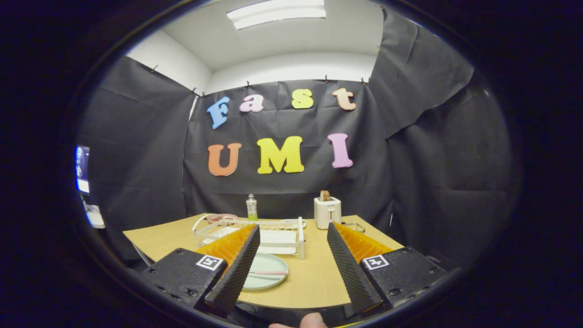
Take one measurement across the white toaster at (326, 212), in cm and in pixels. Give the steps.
Actual size ≈ 13.1 cm
Edges: (314, 213), (341, 212)
Size in the image = √((341 − 314)² + (213 − 212)²) = 27 px
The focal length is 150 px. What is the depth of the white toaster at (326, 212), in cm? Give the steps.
Depth = focal length × actual size / size in the image = 150 × 13.1 / 27 = 72.8 cm
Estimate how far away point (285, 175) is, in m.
1.050
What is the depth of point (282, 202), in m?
1.014
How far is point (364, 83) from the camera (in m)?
1.134
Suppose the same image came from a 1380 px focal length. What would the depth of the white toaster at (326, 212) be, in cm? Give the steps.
Depth = focal length × actual size / size in the image = 1380 × 13.1 / 27 = 669.6 cm
